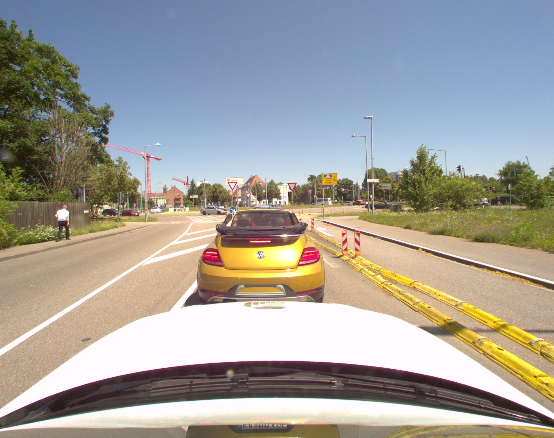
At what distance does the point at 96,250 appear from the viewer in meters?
9.66

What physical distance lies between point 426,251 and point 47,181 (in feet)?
72.1

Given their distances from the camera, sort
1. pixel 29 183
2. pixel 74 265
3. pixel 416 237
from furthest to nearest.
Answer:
pixel 29 183
pixel 416 237
pixel 74 265

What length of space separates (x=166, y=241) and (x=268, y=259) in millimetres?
9505

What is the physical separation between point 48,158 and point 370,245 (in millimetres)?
19122

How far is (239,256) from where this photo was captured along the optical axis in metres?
3.49

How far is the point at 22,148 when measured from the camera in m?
14.3

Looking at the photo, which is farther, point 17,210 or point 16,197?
point 16,197

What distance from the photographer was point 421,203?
77.7ft

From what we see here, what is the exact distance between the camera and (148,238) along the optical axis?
13.1 metres

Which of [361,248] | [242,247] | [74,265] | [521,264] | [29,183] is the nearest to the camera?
[242,247]

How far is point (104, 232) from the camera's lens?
16533 millimetres

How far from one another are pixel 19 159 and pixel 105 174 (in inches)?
780

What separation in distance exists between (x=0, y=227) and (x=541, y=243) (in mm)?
18146

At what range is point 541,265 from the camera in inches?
233

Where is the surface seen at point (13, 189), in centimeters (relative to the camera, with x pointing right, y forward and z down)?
(-1318, 1215, -144)

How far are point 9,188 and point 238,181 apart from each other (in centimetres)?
1640

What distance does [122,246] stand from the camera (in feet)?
34.9

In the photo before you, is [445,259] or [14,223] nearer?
[445,259]

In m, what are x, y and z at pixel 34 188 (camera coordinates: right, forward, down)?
(-14.65, 14.74, -1.80)

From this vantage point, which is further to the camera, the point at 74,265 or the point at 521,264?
the point at 74,265

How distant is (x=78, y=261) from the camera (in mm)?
7583

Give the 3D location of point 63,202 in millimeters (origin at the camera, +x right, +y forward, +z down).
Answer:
(-13007, 15035, -970)
